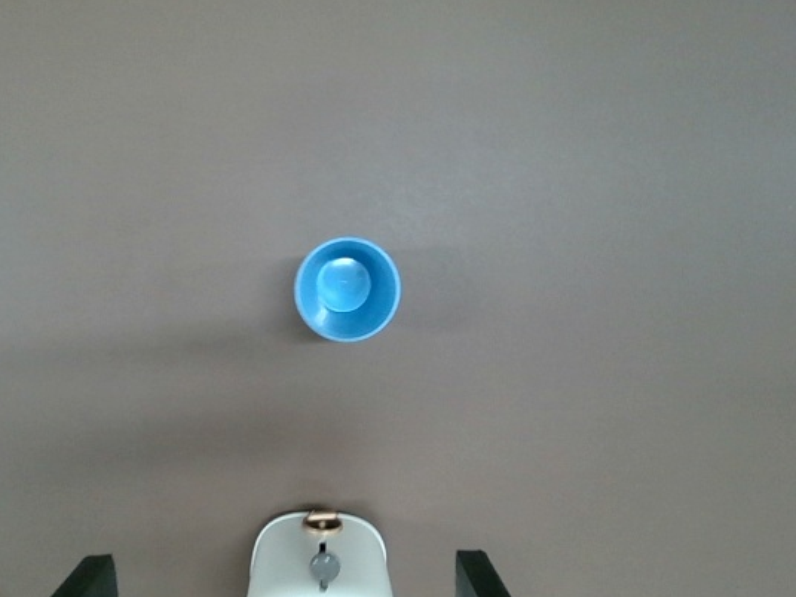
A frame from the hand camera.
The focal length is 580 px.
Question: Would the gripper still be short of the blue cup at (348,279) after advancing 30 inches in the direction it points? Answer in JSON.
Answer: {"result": false}

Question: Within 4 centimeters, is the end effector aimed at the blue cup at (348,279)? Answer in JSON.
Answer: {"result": false}

